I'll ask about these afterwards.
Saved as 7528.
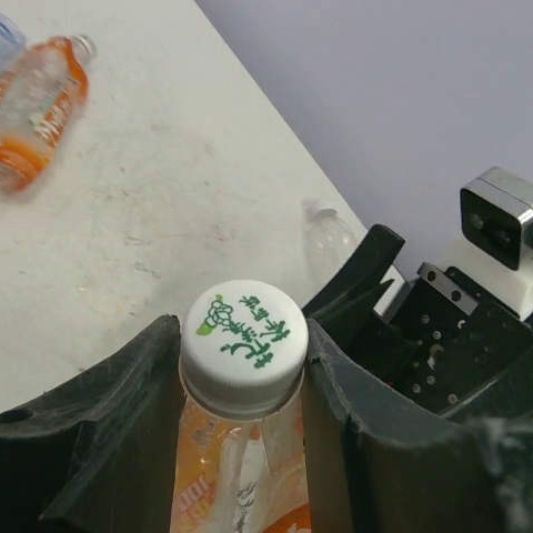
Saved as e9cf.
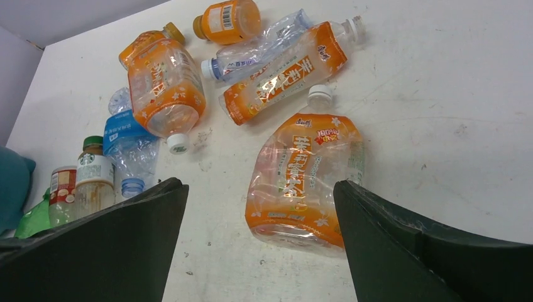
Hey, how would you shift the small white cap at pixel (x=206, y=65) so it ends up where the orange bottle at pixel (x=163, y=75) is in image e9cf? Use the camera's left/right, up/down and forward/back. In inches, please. Left 2.6 inches, down 0.6 inches, forward 0.1 inches
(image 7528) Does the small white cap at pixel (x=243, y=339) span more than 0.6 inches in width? Yes
